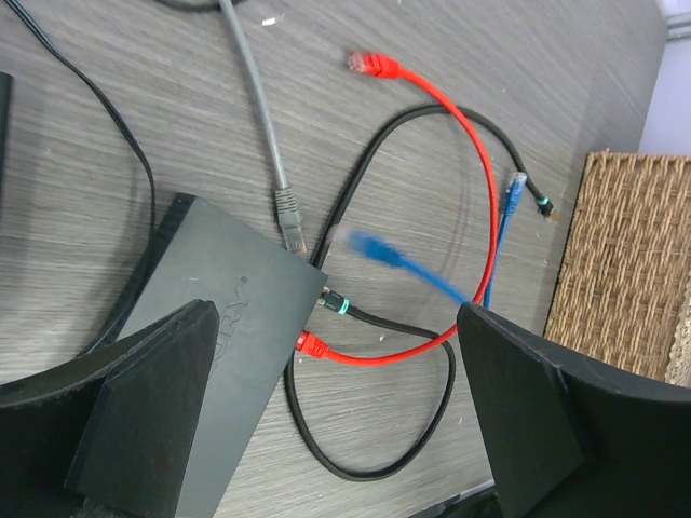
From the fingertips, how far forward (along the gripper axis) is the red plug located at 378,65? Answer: 19.6 cm
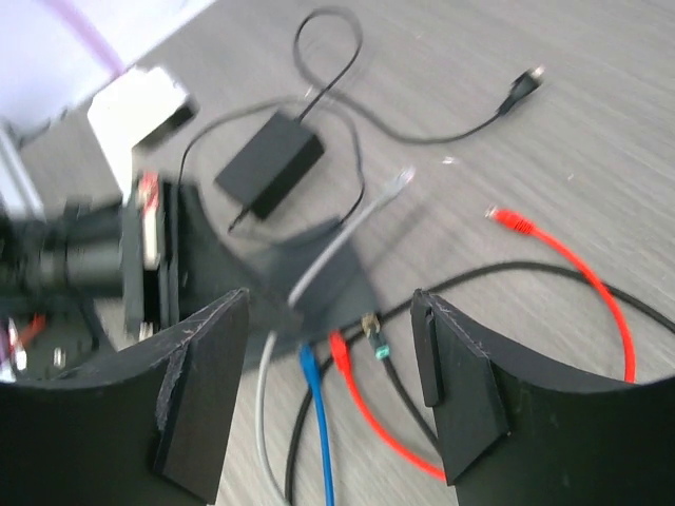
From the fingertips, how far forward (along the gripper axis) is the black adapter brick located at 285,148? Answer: 26.2 cm
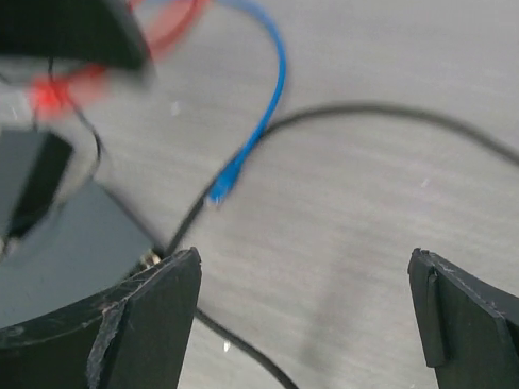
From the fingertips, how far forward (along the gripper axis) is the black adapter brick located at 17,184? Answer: 16.5 cm
